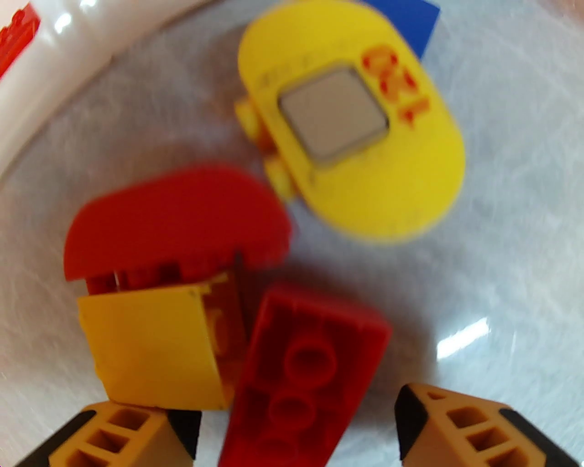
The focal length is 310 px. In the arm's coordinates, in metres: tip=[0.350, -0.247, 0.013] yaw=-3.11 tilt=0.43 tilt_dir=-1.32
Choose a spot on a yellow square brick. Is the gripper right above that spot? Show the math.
Yellow square brick: at (154, 341)
Spot straight below the gripper: (274, 385)
Gap right in the picture ≈ -0.025 m
Gap up in the picture ≈ 0.025 m
Picture right, in the arm's axes = (cos(yaw), sin(yaw)) = (cos(-3.11), sin(-3.11)) = (-1.000, -0.032)
Picture up, in the arm's axes = (-sin(yaw), cos(yaw)) = (0.032, -1.000)
Move = gap right × picture right + gap up × picture up = -0.025 × (-1.000, -0.032) + 0.025 × (0.032, -1.000) = (0.026, -0.024) m
Target = tip + move = (0.350, -0.247) + (0.026, -0.024) = (0.376, -0.271) m
Length of the move = √(0.026² + (-0.024)²) = 0.035 m
Lined up (within 0.02 m)? 0.035 ≥ 0.02, so no
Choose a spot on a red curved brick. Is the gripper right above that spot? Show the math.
Red curved brick: at (178, 219)
Spot straight below the gripper: (274, 385)
Gap right in the picture ≈ -0.017 m
Gap up in the picture ≈ 0.053 m
Picture right, in the arm's axes = (cos(yaw), sin(yaw)) = (cos(-3.11), sin(-3.11)) = (-1.000, -0.032)
Picture up, in the arm's axes = (-sin(yaw), cos(yaw)) = (0.032, -1.000)
Move = gap right × picture right + gap up × picture up = -0.017 × (-1.000, -0.032) + 0.053 × (0.032, -1.000) = (0.019, -0.052) m
Target = tip + move = (0.350, -0.247) + (0.019, -0.052) = (0.369, -0.299) m
Length of the move = √(0.019² + (-0.052)²) = 0.055 m
Lined up (within 0.02 m)? 0.055 ≥ 0.02, so no
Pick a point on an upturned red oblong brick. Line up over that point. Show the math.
Upturned red oblong brick: at (296, 365)
Spot straight below the gripper: (274, 385)
Gap right in the picture ≈ 0.008 m
Gap up in the picture ≈ 0.017 m
Picture right, in the arm's axes = (cos(yaw), sin(yaw)) = (cos(-3.11), sin(-3.11)) = (-1.000, -0.032)
Picture up, in the arm's axes = (-sin(yaw), cos(yaw)) = (0.032, -1.000)
Move = gap right × picture right + gap up × picture up = 0.008 × (-1.000, -0.032) + 0.017 × (0.032, -1.000) = (-0.007, -0.017) m
Target = tip + move = (0.350, -0.247) + (-0.007, -0.017) = (0.343, -0.264) m
Length of the move = √((-0.007)² + (-0.017)²) = 0.018 m
Lined up before moving (within 0.02 m)? 0.018 < 0.02, so yes
